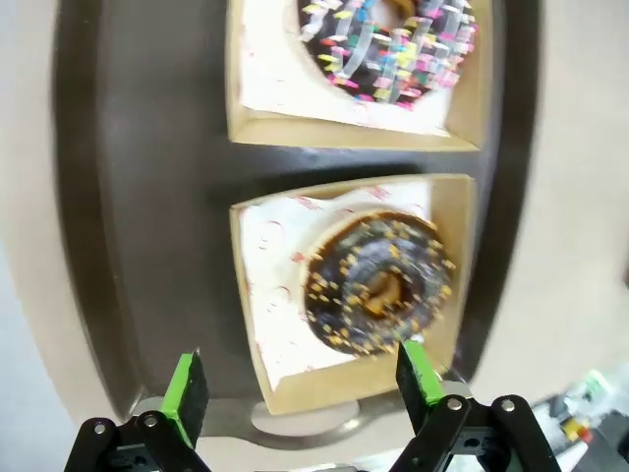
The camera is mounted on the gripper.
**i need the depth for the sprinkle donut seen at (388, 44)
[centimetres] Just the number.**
14.4

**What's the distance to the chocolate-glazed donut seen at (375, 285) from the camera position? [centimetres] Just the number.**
20.1

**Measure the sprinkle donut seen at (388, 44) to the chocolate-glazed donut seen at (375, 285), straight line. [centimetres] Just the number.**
12.9

